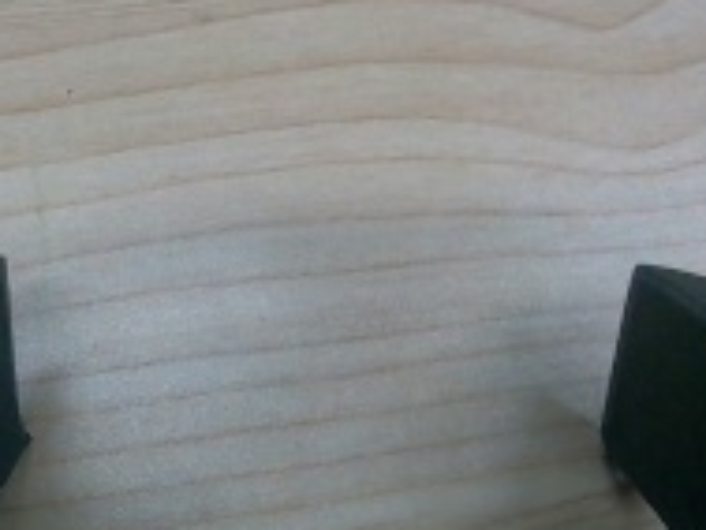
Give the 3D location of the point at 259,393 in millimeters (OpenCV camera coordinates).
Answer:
(-14, 20, 123)

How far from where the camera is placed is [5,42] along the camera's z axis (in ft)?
0.455

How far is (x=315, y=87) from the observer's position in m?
0.146

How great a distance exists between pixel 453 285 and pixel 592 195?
0.101 feet

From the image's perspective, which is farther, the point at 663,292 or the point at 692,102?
the point at 692,102

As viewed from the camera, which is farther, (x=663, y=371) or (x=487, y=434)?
(x=487, y=434)

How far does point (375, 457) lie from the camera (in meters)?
0.122

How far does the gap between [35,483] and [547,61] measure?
0.380 feet

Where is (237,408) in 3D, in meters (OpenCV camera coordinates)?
(-0.018, 0.022, 0.121)

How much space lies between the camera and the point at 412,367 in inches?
5.07

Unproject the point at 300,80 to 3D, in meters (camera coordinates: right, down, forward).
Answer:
(-0.010, -0.033, 0.147)

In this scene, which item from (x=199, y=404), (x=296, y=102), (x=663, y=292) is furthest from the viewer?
(x=296, y=102)

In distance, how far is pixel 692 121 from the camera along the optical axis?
0.156m

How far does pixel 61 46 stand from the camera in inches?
5.54

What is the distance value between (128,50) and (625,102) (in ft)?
0.296

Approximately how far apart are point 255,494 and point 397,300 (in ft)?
0.125

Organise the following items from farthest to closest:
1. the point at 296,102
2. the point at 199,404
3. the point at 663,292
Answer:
the point at 296,102, the point at 199,404, the point at 663,292

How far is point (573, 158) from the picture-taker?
149 mm

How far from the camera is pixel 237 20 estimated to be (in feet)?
0.492

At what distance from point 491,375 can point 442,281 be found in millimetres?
17

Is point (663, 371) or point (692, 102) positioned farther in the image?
point (692, 102)

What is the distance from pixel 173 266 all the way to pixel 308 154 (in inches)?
1.22

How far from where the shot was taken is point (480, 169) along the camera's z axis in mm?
145
